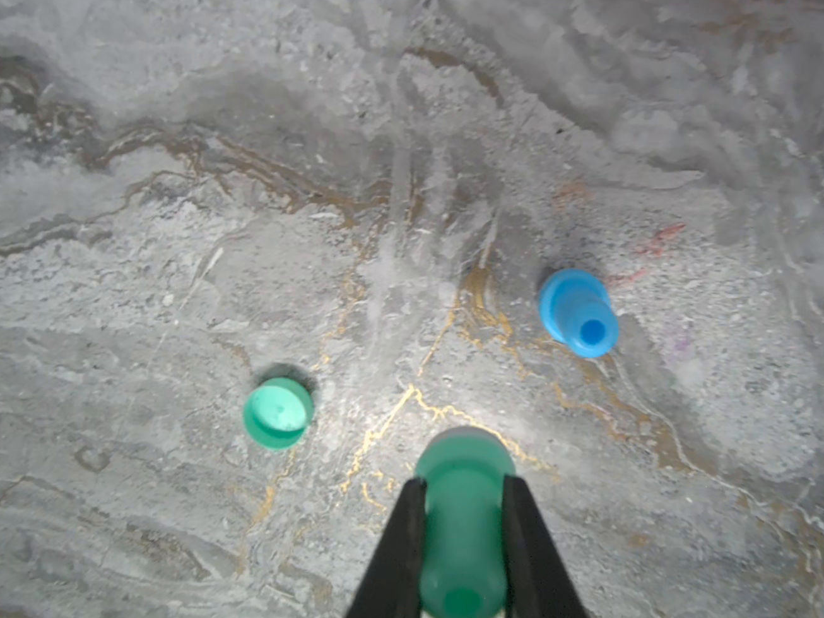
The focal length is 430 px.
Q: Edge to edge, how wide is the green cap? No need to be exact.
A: I'd put it at 3 cm.
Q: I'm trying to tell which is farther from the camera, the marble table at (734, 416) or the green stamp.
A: The farther one is the marble table.
